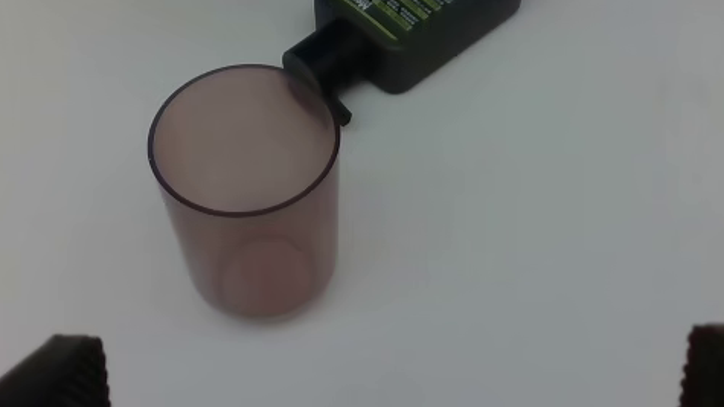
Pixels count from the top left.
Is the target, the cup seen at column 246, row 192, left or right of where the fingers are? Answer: left
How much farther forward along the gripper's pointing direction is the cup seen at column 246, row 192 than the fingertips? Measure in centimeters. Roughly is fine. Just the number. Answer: 25
